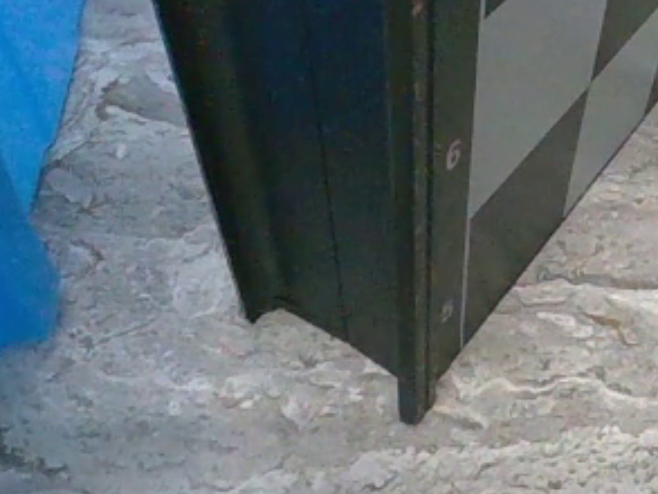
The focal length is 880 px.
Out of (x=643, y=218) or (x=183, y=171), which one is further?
(x=183, y=171)

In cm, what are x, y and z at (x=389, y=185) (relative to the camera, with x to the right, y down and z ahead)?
(0.9, -0.9, 12.3)

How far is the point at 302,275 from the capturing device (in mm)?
165

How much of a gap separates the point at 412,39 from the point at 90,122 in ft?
0.464

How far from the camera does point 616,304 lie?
0.577 ft

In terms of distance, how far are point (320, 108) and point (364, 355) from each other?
2.62 inches

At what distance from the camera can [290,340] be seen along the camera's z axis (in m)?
0.179

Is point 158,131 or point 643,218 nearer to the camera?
point 643,218

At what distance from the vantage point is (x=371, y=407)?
0.550 feet

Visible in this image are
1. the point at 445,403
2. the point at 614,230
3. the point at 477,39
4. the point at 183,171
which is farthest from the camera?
the point at 183,171

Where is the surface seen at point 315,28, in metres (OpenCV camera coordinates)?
(-0.001, -0.027, 0.108)

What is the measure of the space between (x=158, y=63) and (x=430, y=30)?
0.481 ft

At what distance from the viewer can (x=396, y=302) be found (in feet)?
0.453

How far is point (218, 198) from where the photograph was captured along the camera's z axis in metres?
0.152

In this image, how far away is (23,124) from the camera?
20.0cm

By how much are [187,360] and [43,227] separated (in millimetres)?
49

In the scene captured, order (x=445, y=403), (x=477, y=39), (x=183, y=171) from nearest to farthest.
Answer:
1. (x=477, y=39)
2. (x=445, y=403)
3. (x=183, y=171)

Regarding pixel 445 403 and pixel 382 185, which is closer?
pixel 382 185

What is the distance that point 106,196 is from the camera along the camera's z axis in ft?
0.677

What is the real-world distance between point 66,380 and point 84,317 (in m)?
0.014

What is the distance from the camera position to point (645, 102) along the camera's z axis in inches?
7.90

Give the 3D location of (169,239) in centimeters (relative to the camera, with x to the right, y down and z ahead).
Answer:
(-3.4, -0.2, 19.7)
